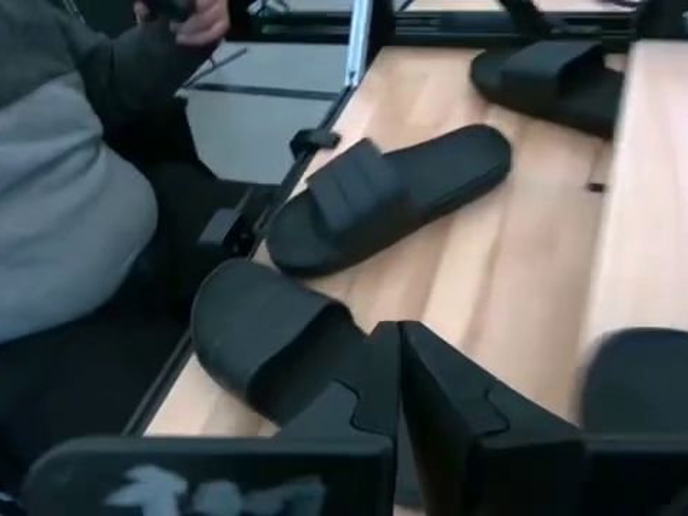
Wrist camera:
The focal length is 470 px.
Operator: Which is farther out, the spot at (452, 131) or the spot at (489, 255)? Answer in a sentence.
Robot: From the camera's viewpoint, the farther of the spot at (452, 131) and the spot at (489, 255) is the spot at (452, 131).
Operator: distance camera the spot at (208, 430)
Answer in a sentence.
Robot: The picture puts the spot at (208, 430) at a depth of 363 millimeters.
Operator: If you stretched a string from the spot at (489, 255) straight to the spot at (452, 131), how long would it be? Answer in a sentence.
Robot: The estimated distance from the spot at (452, 131) to the spot at (489, 255) is 147 millimeters.
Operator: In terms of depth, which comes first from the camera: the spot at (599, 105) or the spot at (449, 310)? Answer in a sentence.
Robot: Of the spot at (449, 310) and the spot at (599, 105), the one nearer the lens is the spot at (449, 310).
